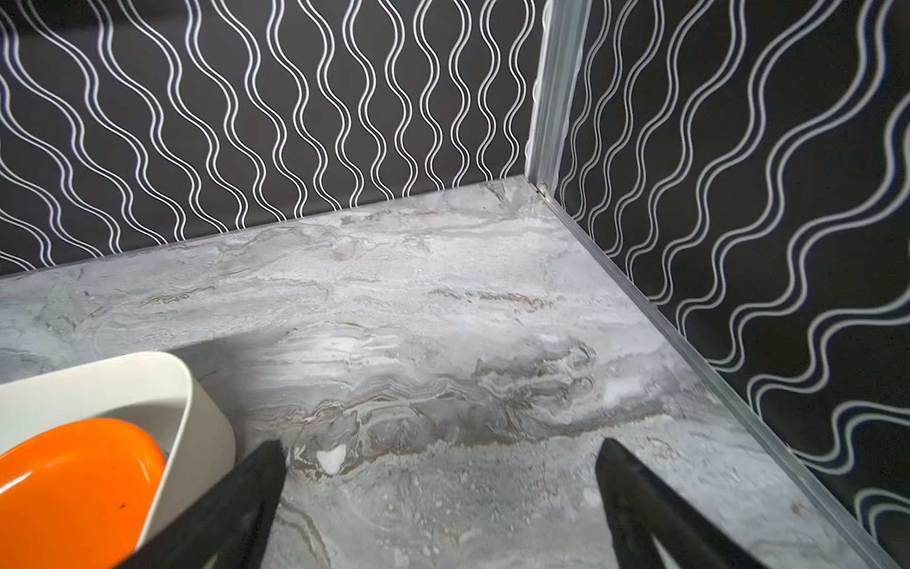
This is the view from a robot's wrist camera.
Operator: In which direction and by how much should the end effector translate sideways to align with the bin @ <197, 409>?
Robot: 14.3 centimetres left, approximately.
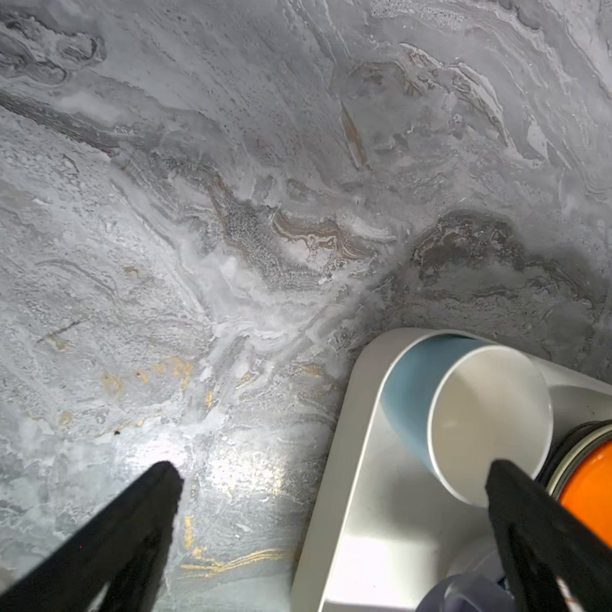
Operator: In which direction and by how much should the end effector translate sideways to align with the blue mug @ <415, 397>?
Robot: 4.7 centimetres right, approximately.
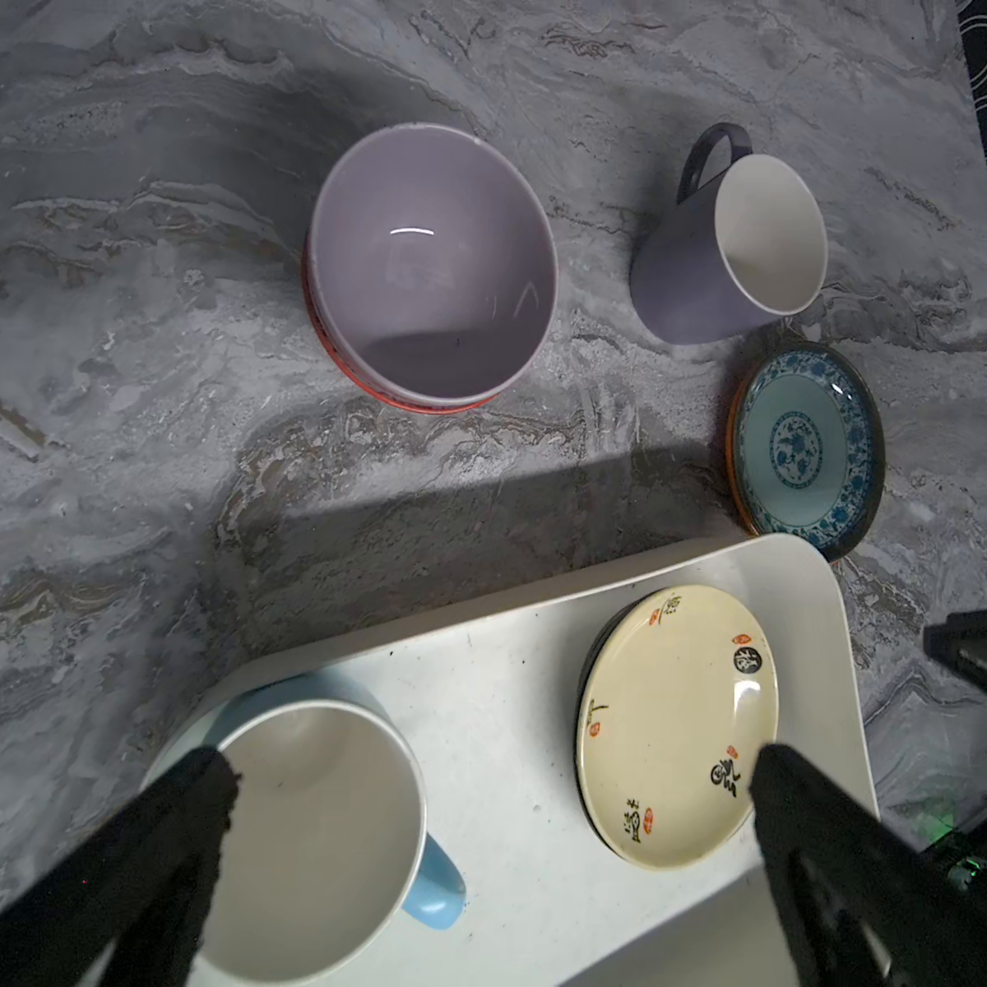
Operator: In which direction and by how much should the end effector translate sideways to align with the red-orange bowl @ <402, 400>?
Robot: 3.8 centimetres left, approximately.
